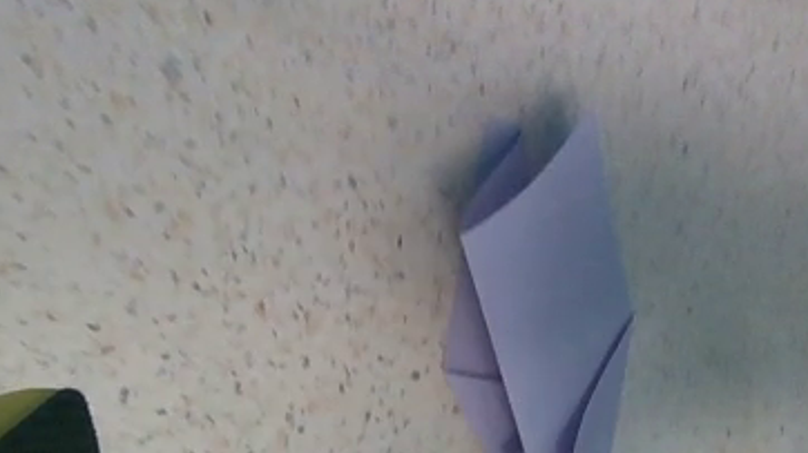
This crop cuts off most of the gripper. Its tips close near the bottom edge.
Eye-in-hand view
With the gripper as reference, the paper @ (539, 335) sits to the right.
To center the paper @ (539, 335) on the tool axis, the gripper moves 3.0 centimetres to the right and 14.9 centimetres down.
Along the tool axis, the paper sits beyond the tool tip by 18.7 centimetres.
